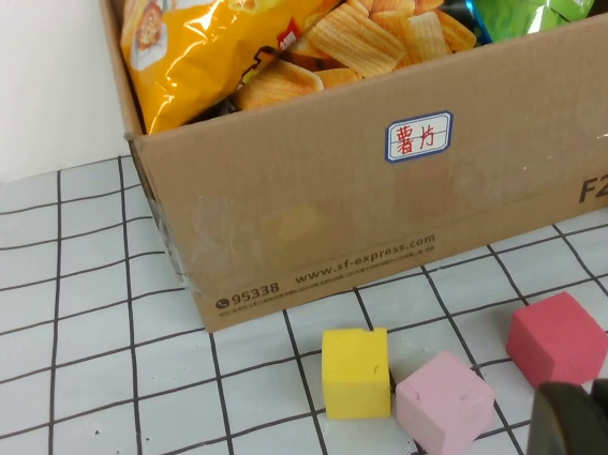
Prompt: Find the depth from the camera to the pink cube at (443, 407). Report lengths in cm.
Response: Maybe 32.4 centimeters.

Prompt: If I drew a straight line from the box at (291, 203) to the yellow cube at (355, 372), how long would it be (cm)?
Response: About 9.7 centimeters.

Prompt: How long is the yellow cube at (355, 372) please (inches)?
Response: My estimate is 1.9 inches.

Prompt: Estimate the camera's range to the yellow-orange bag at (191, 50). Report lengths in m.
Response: It's 0.329 meters away.

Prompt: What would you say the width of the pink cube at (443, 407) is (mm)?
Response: 48 millimeters

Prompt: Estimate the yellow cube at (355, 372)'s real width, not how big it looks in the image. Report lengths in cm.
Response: roughly 3.5 centimeters

